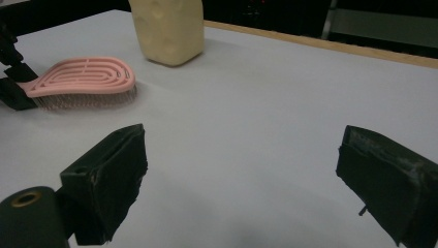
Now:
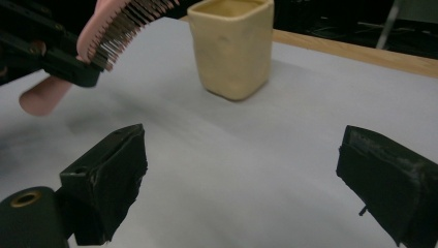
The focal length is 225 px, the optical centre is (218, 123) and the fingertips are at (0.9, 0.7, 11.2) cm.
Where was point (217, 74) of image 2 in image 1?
[154, 40]
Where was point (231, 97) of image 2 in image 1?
[169, 63]
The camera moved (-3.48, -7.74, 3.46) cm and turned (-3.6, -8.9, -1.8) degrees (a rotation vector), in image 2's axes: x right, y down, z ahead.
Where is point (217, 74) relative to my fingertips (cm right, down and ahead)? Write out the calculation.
In image 1: (154, 40)
Lens distortion: small
Without the rotation = (154, 40) rotated by (3.6, 8.9, 1.8) degrees = (192, 25)
Shift in y = 25 - 74 = -49 px
Pixels from centre = 25 - 123 = -98 px
Depth = (focal length * move down - pixels from centre * move ahead) / shift = (225 * (-7.74) - (-98) * 3.46) / (-49) = (-1741.5 - (-339.08)) / (-49) = -1402.42 / (-49) = 28.6 cm
Right of the camera = (x - centre x) * depth / focal length = (217 - 218) * 28.6 / 225 = -0.1 cm
Down from the camera = (y - centre y) * depth / focal length = (74 - 123) * 28.6 / 225 = -6.2 cm
Offset = (right, down, depth) - fingertips = (-0.1, -6.2, 28.6) - (0.9, 0.7, 11.2) = (-1.0, -6.9, 17.4) cm
Between the fingers? no
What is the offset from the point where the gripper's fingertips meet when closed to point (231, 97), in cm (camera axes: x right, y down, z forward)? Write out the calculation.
In image 1: (169, 63)
Lens distortion: small
Without the rotation = (169, 63) rotated by (3.6, 8.9, 1.8) degrees = (206, 48)
Shift in y = 48 - 97 = -49 px
Pixels from centre = 48 - 123 = -75 px
Depth = (focal length * move down - pixels from centre * move ahead) / shift = (225 * (-7.74) - (-75) * 3.46) / (-49) = (-1741.5 - (-259.5)) / (-49) = -1482 / (-49) = 30.2 cm
Right of the camera = (x - centre x) * depth / focal length = (231 - 218) * 30.2 / 225 = 1.7 cm
Down from the camera = (y - centre y) * depth / focal length = (97 - 123) * 30.2 / 225 = -3.5 cm
Offset = (right, down, depth) - fingertips = (1.7, -3.5, 30.2) - (0.9, 0.7, 11.2) = (0.8, -4.2, 19.0) cm
Between the fingers? no
